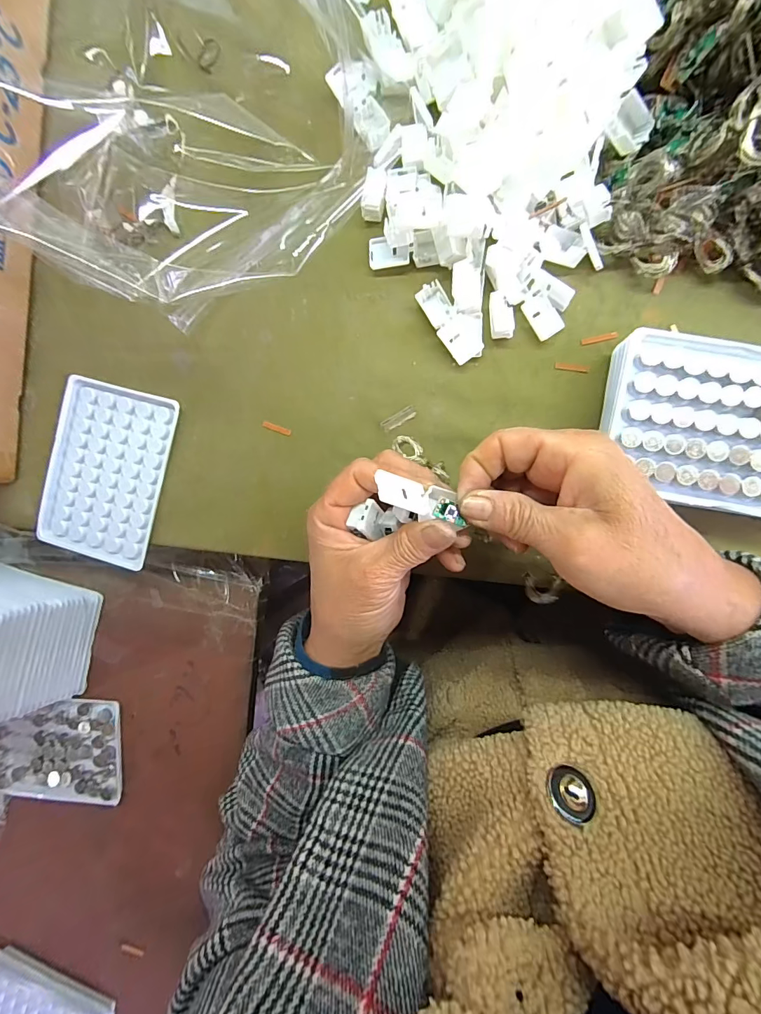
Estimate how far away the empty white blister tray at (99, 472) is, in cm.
31.7
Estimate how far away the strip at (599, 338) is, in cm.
27.2
